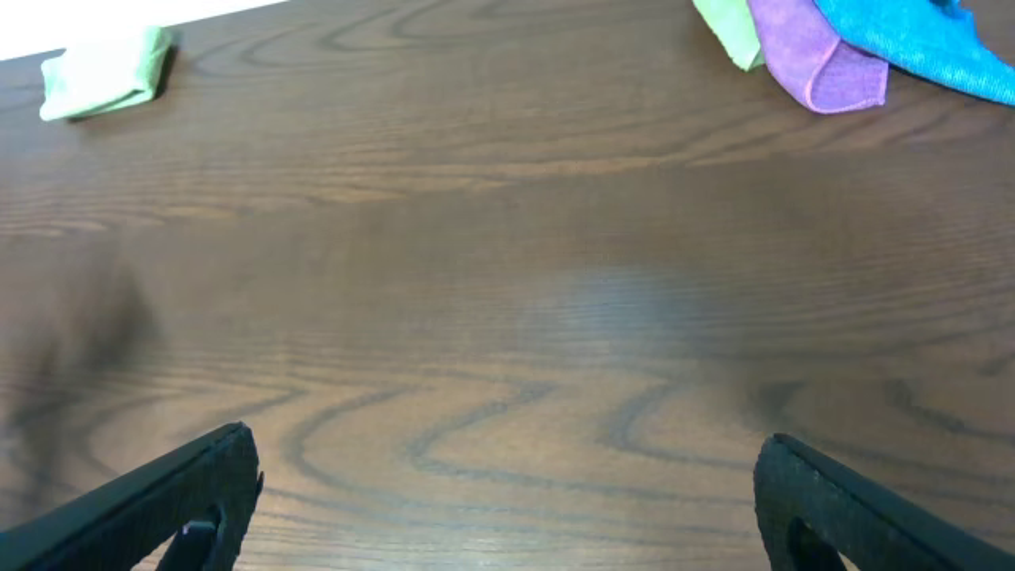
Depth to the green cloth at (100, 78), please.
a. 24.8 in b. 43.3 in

a

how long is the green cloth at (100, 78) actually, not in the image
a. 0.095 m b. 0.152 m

b

